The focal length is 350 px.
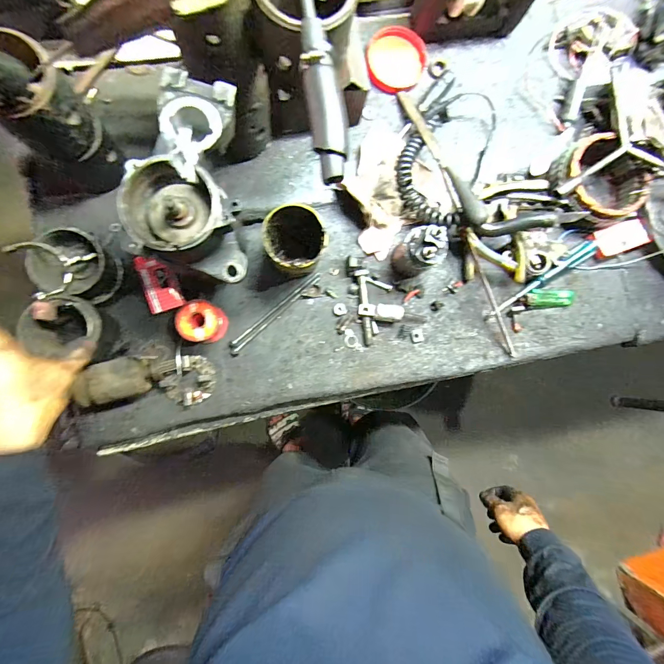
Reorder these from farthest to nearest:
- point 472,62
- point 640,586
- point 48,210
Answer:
point 640,586, point 472,62, point 48,210

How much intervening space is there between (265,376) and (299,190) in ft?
0.911

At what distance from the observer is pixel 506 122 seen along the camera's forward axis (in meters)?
0.542

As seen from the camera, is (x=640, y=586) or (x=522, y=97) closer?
(x=522, y=97)

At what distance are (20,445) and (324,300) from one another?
0.364m

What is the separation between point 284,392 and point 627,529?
5.697ft

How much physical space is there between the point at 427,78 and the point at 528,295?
0.361 meters

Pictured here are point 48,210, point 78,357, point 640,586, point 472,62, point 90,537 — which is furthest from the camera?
point 640,586

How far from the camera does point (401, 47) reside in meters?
0.513

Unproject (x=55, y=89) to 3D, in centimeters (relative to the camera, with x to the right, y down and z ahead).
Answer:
(-26.1, -22.8, 32.6)

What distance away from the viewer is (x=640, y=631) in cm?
121.4

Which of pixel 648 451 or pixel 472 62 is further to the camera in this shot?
pixel 648 451

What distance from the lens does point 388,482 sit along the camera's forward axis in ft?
1.701

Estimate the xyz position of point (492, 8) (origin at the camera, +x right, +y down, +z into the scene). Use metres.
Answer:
(0.233, -0.468, 0.501)

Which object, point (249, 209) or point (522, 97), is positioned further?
point (522, 97)

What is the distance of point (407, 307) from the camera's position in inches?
20.75

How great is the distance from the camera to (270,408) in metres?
0.500

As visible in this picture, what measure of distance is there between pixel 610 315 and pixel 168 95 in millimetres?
656

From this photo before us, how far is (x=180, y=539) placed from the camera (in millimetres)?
1202

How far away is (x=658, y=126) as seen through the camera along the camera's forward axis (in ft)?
1.615

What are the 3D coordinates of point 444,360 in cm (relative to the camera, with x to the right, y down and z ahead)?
(17.0, 4.4, 52.5)

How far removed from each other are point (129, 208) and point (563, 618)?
0.642 m

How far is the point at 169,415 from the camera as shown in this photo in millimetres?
474
